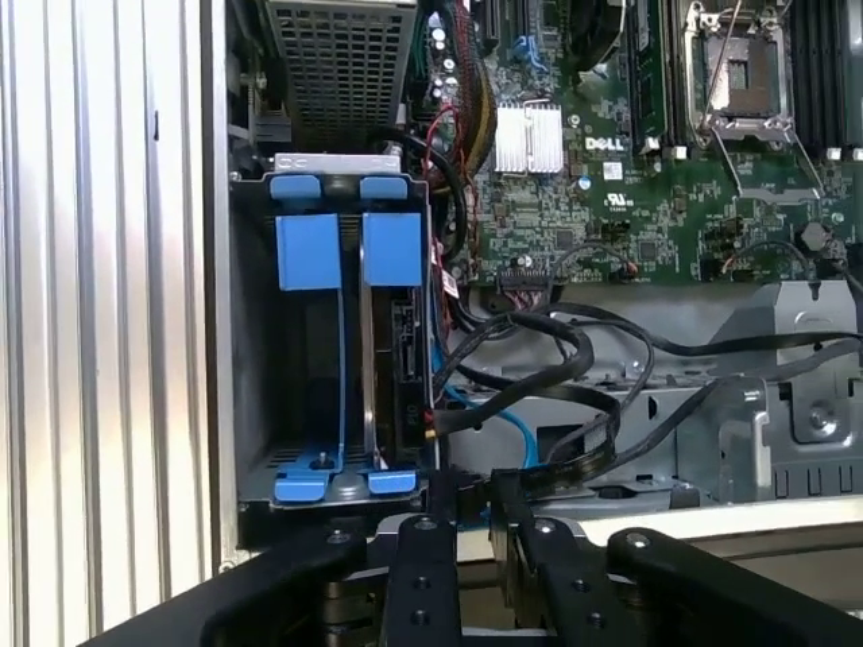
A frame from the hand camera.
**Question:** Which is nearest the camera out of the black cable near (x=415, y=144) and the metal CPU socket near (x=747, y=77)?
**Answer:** black cable

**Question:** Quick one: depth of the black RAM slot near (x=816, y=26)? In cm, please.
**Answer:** 37.3

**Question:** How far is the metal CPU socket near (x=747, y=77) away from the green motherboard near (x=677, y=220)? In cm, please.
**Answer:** 11.4

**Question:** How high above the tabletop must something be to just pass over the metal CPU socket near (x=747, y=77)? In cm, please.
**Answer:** 2.2

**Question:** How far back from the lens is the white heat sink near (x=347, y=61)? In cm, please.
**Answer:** 22.1

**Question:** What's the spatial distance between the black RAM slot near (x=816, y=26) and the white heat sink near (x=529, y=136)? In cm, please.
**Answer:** 23.2

